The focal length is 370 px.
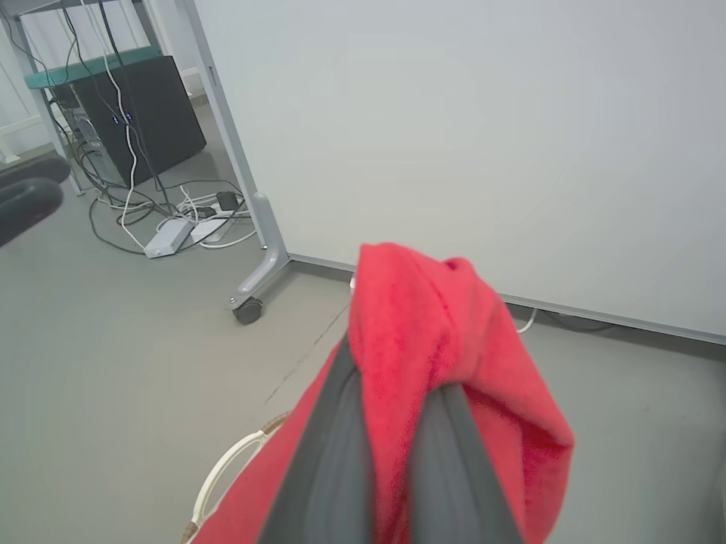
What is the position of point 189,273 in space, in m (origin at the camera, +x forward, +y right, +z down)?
(1.113, -0.504, 0.003)

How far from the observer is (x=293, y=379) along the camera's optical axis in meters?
0.737

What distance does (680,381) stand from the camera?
58.5 cm

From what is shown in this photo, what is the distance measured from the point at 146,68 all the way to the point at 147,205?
0.715m

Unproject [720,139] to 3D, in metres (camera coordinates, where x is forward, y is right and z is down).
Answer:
(0.405, 0.445, -0.166)

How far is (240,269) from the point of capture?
3.553 ft

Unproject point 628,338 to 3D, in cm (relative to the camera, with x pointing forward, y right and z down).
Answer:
(67.5, 52.0, 13.2)

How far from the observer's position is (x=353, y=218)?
0.784 m

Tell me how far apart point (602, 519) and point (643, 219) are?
42.8 centimetres

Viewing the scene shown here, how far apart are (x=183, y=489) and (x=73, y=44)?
192.9 cm

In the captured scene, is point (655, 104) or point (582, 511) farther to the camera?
point (582, 511)

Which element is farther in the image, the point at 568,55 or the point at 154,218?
the point at 154,218

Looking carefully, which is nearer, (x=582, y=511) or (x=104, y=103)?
(x=582, y=511)

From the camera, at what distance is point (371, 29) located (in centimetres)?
53.4

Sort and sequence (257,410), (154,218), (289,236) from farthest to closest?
(154,218)
(289,236)
(257,410)

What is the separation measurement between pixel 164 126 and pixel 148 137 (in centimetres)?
11.7

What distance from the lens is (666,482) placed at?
18.65 inches

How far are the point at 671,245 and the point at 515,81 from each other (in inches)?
13.38

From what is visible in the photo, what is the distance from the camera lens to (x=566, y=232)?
576 mm

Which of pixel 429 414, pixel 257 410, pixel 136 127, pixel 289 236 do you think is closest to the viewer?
pixel 429 414

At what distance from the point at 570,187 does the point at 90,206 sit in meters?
1.887

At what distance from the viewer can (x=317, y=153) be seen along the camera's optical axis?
0.724m

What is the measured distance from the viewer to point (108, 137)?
5.213 ft
